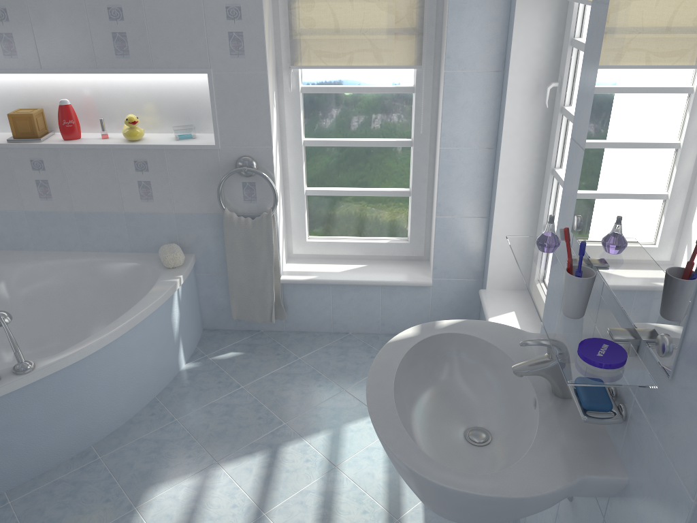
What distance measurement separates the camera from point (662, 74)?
3.48 ft

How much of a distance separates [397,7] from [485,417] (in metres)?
1.86

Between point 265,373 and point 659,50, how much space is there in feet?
7.34

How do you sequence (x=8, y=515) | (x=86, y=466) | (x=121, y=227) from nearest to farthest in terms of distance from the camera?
(x=8, y=515)
(x=86, y=466)
(x=121, y=227)

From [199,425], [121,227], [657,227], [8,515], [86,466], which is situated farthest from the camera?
[121,227]

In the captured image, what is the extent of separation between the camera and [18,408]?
218 cm

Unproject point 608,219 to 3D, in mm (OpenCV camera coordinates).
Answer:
(562, -90, 1303)

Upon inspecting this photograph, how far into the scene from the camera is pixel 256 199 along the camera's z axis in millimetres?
2883

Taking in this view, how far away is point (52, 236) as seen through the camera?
3.05 metres

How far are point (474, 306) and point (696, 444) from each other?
214 cm

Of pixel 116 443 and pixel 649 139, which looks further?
pixel 116 443

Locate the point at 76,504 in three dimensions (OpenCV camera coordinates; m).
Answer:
(-0.99, 0.88, 2.19)

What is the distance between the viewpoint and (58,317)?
299 cm

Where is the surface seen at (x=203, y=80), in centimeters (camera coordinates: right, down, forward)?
(-68, -85, 284)

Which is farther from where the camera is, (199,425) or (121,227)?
(121,227)

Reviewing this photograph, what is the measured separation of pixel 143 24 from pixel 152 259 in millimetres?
1088

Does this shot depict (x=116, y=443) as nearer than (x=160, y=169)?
Yes

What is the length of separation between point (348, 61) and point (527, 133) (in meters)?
0.86

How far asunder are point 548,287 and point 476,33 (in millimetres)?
1533

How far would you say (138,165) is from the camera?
112 inches

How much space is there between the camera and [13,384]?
2129 mm

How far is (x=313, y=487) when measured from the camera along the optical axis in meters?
2.25

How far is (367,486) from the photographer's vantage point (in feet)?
7.40
